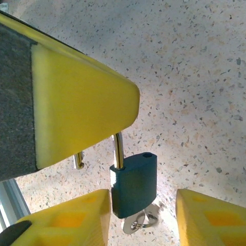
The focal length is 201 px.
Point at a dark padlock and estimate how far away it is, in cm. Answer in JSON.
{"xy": [134, 185], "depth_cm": 8.5}
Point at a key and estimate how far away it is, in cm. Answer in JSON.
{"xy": [140, 222], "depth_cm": 14.4}
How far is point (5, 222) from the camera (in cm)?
26.6
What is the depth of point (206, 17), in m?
0.151
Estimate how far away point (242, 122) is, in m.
0.129
